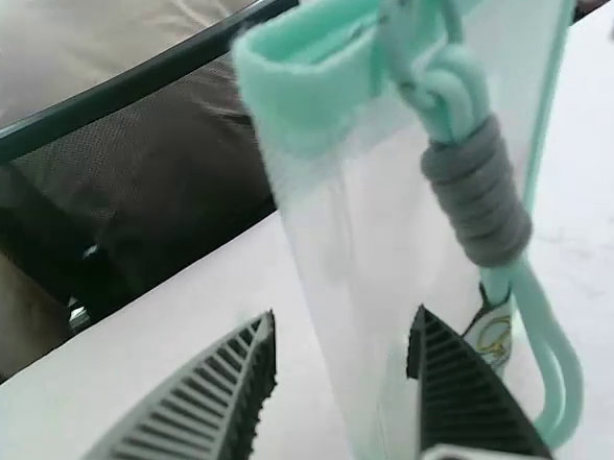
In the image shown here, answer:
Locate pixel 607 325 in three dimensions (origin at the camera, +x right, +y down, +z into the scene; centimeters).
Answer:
(15.4, 4.9, 24.1)

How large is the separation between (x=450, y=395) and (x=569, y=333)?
19.5 cm

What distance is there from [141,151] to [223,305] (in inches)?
12.78

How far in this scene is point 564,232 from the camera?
30.2 centimetres

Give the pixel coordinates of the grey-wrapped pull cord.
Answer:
[475,200]

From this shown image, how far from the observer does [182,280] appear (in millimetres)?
455

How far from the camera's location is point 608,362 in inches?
8.92

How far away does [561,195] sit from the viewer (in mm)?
330

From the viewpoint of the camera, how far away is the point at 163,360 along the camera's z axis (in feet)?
1.21

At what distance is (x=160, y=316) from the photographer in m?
0.42

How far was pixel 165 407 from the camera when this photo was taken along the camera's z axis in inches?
3.48

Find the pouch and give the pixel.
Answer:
[362, 216]

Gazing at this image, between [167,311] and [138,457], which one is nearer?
[138,457]

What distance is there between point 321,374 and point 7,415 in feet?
0.95

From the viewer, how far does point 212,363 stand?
100mm

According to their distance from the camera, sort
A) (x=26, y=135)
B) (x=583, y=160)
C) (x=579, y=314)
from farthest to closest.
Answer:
(x=26, y=135), (x=583, y=160), (x=579, y=314)

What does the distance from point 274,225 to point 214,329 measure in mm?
128

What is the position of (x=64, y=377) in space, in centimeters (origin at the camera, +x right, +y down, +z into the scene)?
(-20.9, 12.7, 41.0)
